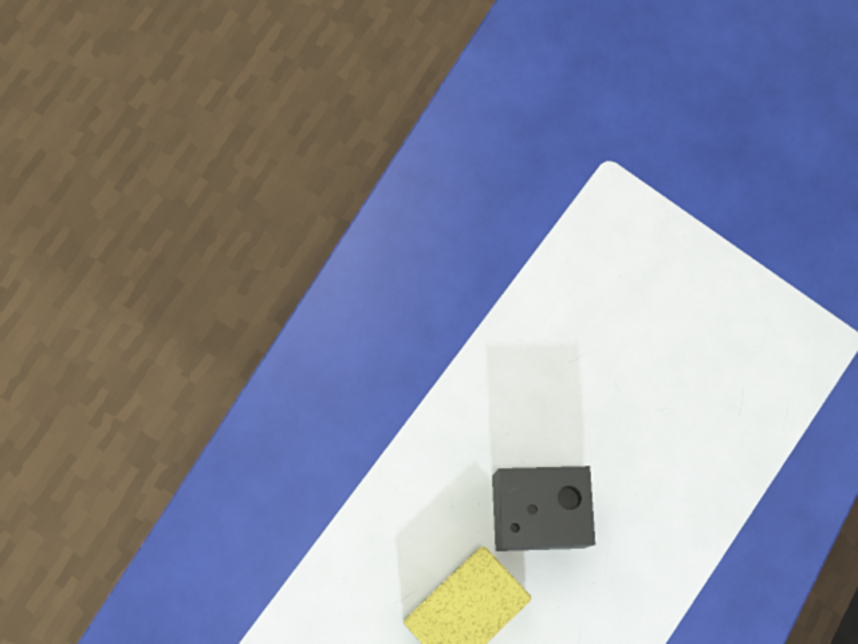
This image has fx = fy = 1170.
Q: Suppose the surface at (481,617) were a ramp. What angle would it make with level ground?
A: About 0°.
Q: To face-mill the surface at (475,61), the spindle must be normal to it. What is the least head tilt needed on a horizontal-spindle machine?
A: About 90°.
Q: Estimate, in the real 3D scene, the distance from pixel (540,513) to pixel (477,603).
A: About 0.088 m.
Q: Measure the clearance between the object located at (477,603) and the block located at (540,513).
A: About 0.007 m.
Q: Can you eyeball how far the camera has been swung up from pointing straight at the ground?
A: About 14°.
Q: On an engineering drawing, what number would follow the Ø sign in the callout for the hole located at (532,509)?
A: About 0.008 m.
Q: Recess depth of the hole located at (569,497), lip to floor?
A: About 0.018 m.
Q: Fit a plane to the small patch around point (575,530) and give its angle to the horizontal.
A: About 0°.
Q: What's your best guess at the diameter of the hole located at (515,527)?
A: About 0.008 m.
